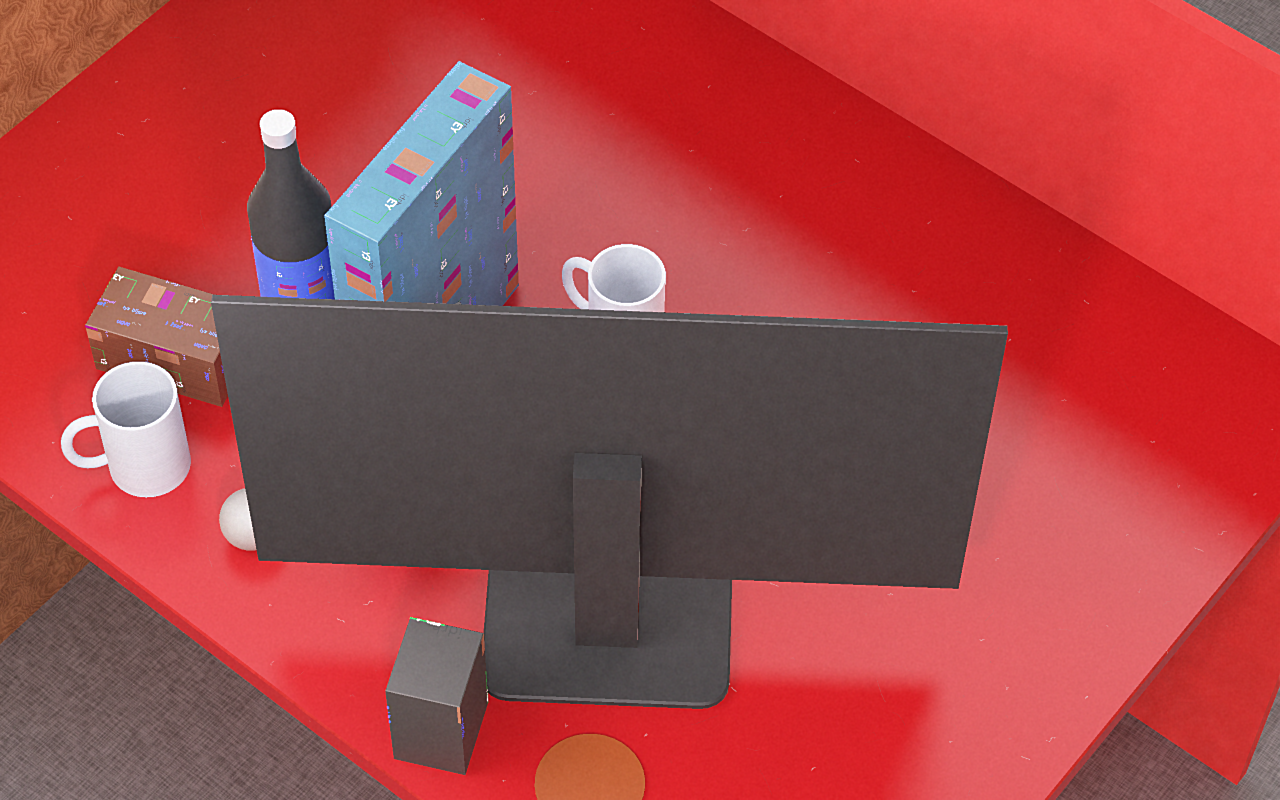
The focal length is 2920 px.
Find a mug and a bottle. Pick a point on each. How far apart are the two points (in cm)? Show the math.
Mug: pixel (136, 430), depth: about 260.0 cm
Bottle: pixel (289, 218), depth: about 261.7 cm
Offset in the image plane: about 23.2 cm
Depth offset = 261.7 - 260.0 = 1.7 cm
Total distance = sqrt(offset in the image plane^2 + depth offset^2) = sqrt(23.2^2 + 1.7^2) = 23.3 cm
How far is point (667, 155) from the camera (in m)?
2.927
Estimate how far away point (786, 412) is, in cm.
232.8
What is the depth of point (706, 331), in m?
2.243
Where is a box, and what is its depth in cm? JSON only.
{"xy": [437, 695], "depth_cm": 243.4}
